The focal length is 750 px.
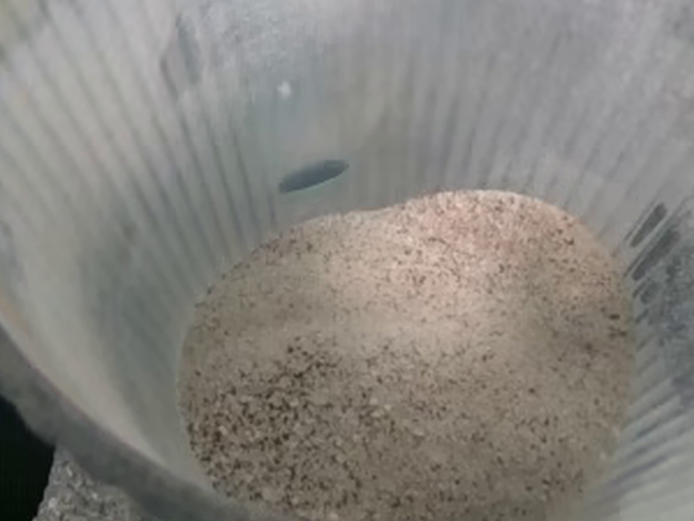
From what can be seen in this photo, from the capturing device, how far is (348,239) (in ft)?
0.528

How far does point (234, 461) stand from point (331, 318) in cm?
3.4

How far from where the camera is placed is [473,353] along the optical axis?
14.7cm

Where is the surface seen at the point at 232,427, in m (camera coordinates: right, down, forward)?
(-0.022, 0.032, 0.142)

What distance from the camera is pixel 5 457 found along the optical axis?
0.278 ft

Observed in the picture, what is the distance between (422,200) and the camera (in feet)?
0.538

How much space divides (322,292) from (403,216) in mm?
25

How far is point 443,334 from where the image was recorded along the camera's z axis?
0.488 ft

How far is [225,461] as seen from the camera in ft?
0.458

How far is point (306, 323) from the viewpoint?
0.497ft

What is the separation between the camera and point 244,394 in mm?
145

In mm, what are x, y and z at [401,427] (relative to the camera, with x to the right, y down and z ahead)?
(10, 31, 141)

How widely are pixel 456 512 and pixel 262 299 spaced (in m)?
0.056
